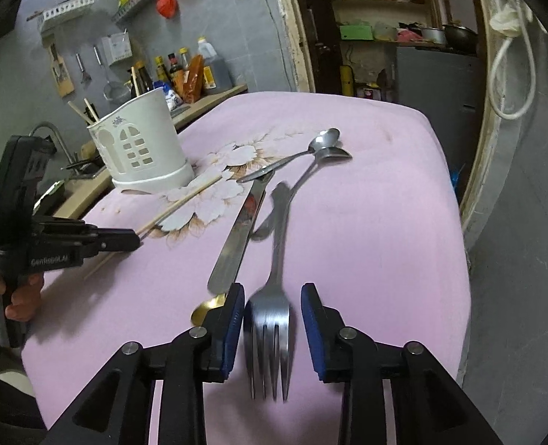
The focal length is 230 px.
Estimate the camera's range to point (162,309). Measure in centimetres. -> 14.9 cm
how much farther is the counter seen at (212,98) compared to point (452,290)
Measure in centimetres. -> 60.5 cm
Can you tell how far the pink tabletop seen at (382,242) is from the camera (centimetres)? -> 14.7 cm
Tell me the distance from the viewpoint to point (361,266). Measure in centimetres. -> 13.9 cm
What's the range from the camera to point (144,211) (centimetres)? -> 25.2 cm
